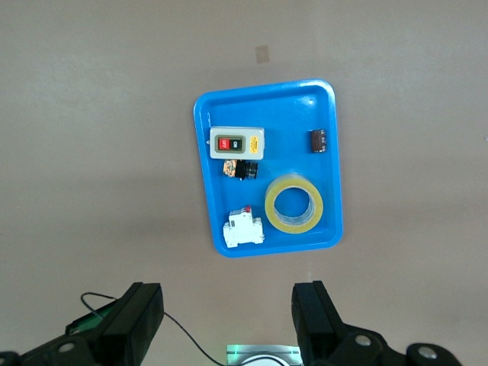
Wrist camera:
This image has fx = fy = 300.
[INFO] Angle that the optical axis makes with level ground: 77°
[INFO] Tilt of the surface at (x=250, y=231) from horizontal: 2°
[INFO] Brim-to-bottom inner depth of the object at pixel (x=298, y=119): 0.03 metres
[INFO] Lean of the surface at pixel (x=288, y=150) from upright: 89°
